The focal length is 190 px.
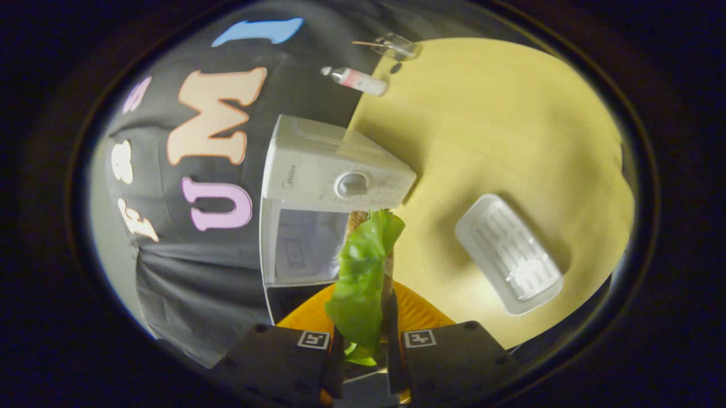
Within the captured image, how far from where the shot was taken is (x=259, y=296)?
2.553 ft

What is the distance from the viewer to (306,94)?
443mm

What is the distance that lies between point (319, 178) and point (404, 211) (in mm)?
192

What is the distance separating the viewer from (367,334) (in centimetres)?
6.9

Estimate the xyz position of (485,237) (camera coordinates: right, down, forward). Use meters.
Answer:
(0.161, 0.043, 0.201)

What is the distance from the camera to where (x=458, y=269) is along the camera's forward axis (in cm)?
24.3

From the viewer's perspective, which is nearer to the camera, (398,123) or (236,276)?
(398,123)

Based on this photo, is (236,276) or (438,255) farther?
(236,276)

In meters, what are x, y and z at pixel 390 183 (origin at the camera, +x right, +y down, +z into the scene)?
(0.041, -0.044, 0.280)

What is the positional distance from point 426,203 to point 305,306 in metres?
0.272

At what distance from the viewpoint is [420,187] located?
0.320m

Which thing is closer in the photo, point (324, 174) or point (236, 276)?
point (324, 174)

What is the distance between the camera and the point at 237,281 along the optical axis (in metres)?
0.680

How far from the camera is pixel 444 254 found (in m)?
0.268

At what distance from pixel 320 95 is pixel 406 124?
12.86 inches

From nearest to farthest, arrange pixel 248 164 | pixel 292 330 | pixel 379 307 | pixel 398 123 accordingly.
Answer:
pixel 292 330
pixel 379 307
pixel 398 123
pixel 248 164

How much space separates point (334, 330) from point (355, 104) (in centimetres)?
65.9

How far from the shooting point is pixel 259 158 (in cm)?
51.3

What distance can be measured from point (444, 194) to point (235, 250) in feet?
2.665

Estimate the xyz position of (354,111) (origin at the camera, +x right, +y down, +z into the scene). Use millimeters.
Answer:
(-35, -381, 543)

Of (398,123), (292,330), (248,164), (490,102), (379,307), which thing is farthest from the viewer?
(248,164)

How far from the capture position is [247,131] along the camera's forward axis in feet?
1.425

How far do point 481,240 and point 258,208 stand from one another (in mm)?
701
